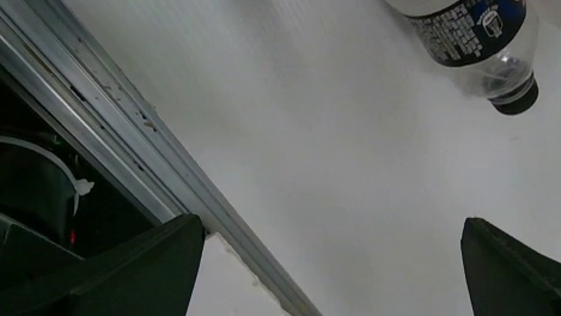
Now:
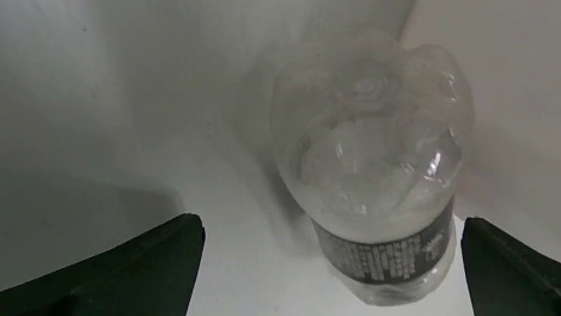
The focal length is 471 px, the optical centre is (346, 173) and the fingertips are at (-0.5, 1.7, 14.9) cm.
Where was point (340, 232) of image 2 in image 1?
[407, 10]
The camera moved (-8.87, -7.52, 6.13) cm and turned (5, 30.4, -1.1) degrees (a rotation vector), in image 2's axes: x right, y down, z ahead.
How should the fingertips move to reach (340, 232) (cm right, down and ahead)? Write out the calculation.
In image 1: (407, 10)
Lens distortion: small
With the camera's turn undone = (407, 10) rotated by (-5, -30.4, 1.1) degrees = (151, 44)
Parallax in x = 151 - 340 = -189 px
Pixels from centre = 151 - 346 = -195 px
Depth = (focal length * move right - pixels from centre * move ahead) / parallax = (471 * (-8.87) - (-195) * 6.13) / (-189) = (-4177.77 - (-1195.35)) / (-189) = -2982.42 / (-189) = 15.8 cm
Right of the camera = (x - centre x) * depth / focal length = (340 - 346) * 15.8 / 471 = -0.2 cm
Down from the camera = (y - centre y) * depth / focal length = (232 - 173) * 15.8 / 471 = 2.0 cm
Offset = (right, down, depth) - fingertips = (-0.2, 2.0, 15.8) - (-0.5, 1.7, 14.9) = (0.3, 0.3, 0.9) cm
Would the fingertips close on that exact spot? yes
